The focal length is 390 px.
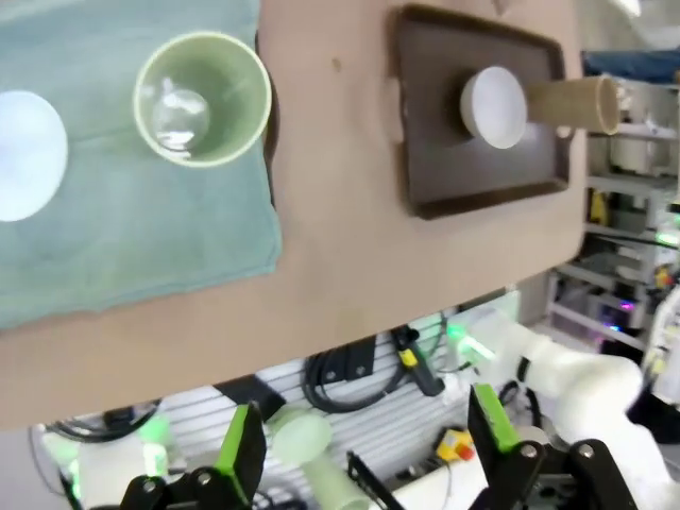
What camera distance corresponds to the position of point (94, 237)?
0.322 meters

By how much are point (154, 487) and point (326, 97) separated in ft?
1.455

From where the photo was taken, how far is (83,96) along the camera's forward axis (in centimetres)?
28.0

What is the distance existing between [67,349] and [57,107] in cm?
25.2

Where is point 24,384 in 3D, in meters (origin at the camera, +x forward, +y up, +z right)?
(0.320, -0.137, -0.351)

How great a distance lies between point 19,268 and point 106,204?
0.363ft

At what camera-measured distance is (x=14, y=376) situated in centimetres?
31.1

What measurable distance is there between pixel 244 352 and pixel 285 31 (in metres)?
0.396

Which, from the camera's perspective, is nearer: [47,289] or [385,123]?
[47,289]

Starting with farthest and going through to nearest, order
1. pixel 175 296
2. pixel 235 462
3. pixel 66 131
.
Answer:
pixel 175 296 > pixel 66 131 > pixel 235 462

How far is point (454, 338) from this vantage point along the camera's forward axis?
0.800m

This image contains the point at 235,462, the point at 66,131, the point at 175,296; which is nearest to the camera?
the point at 235,462

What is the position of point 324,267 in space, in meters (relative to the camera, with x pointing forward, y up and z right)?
(0.513, -0.005, -0.013)

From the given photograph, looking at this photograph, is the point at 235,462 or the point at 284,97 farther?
the point at 284,97

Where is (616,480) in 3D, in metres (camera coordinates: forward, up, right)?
(0.066, -0.054, 0.070)

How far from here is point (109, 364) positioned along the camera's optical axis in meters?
0.379

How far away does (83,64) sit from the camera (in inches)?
10.62

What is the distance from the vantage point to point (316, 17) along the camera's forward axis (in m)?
0.399

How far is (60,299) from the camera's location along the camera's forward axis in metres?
0.316

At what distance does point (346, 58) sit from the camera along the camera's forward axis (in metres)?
0.438

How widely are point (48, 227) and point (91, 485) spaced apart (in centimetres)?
38.9

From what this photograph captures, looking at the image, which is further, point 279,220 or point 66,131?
point 279,220

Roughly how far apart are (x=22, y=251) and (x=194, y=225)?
182 mm
